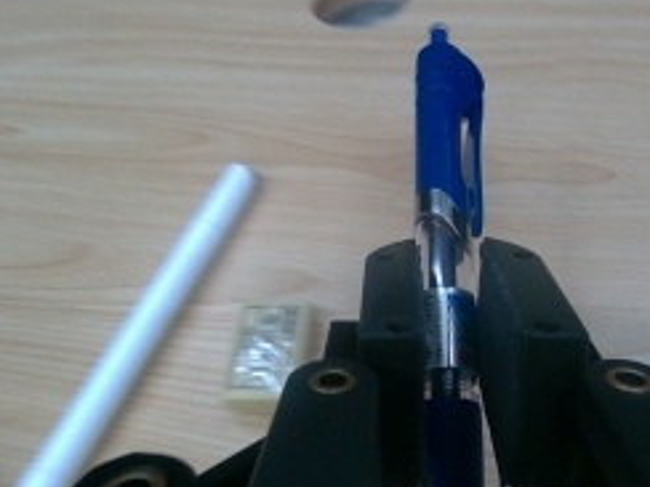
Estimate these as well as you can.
> Planning a pinch grasp on the small pale rectangular eraser at <273, 336>: how wide is it? Use a full sentence.
The physical width of the small pale rectangular eraser at <273, 336> comes out to 2.1 cm.
> I'd like the distance from the camera to the small pale rectangular eraser at <273, 336>. Use a full sentence.
The camera is separated from the small pale rectangular eraser at <273, 336> by 17.2 cm.
> Quick check: how far is the small pale rectangular eraser at <273, 336> from the blue pen at <443, 219>? Use a full sentence.
Measured in 3D, the distance from the small pale rectangular eraser at <273, 336> to the blue pen at <443, 219> is 7.6 cm.
